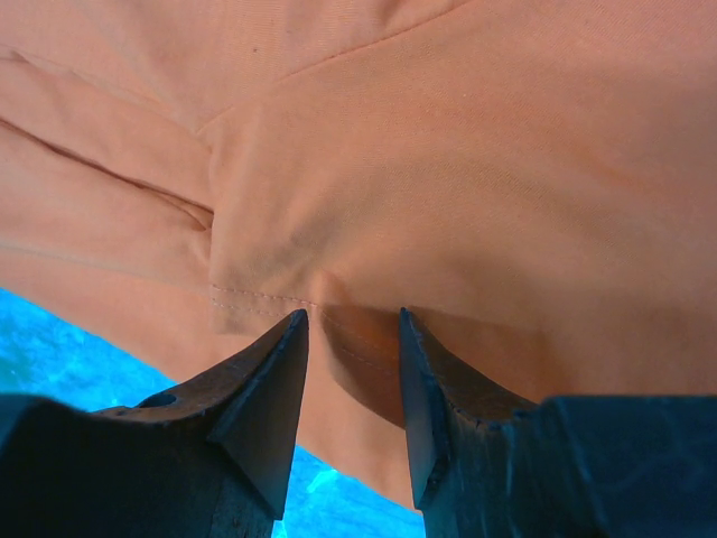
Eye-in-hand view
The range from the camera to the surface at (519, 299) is 0.137 m.
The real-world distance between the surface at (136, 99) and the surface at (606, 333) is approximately 0.190 m.
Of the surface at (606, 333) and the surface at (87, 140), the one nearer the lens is the surface at (606, 333).
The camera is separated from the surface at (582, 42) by 0.111 m.
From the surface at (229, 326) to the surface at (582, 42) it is 0.148 m.
